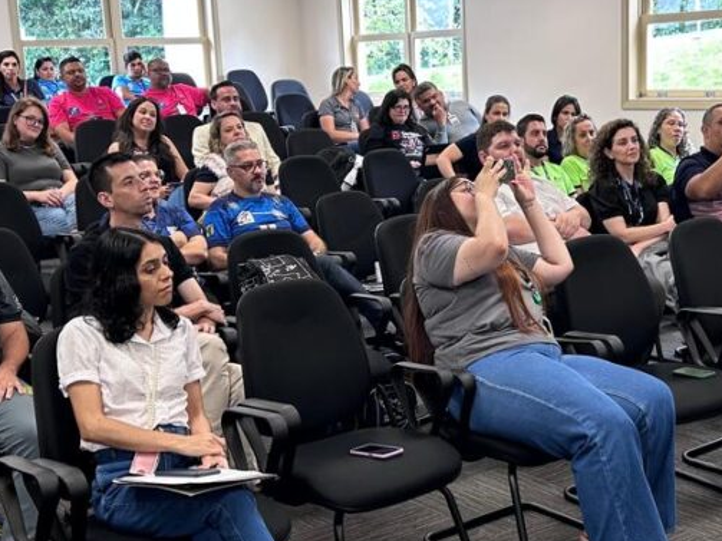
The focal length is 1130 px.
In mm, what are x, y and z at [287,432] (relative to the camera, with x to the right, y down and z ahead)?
(-165, 373, 2647)

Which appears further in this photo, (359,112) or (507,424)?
(359,112)

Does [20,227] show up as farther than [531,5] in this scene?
No

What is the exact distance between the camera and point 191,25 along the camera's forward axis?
1284cm

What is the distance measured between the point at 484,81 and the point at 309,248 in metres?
6.73

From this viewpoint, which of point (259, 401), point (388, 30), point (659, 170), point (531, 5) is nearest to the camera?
point (259, 401)

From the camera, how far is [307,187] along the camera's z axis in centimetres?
583

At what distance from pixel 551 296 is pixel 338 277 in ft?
3.67

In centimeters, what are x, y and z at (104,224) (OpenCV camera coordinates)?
(-91, -16, 416)

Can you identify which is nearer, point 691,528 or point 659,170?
point 691,528

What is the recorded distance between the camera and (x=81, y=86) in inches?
342

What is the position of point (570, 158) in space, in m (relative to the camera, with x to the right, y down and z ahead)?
(1.11, -0.60, 5.95)

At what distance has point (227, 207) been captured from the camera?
4695 millimetres

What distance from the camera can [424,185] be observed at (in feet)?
18.8

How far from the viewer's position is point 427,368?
303 cm

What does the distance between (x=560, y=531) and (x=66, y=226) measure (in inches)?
134

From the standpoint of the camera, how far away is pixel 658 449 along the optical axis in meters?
3.03

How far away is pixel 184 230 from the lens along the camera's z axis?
4.73 meters

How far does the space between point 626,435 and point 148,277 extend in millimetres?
1230

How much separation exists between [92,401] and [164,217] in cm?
222

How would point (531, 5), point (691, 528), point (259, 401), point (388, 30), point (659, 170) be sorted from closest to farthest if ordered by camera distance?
point (259, 401)
point (691, 528)
point (659, 170)
point (531, 5)
point (388, 30)

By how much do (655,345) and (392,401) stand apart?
1.04 m

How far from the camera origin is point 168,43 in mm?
12710
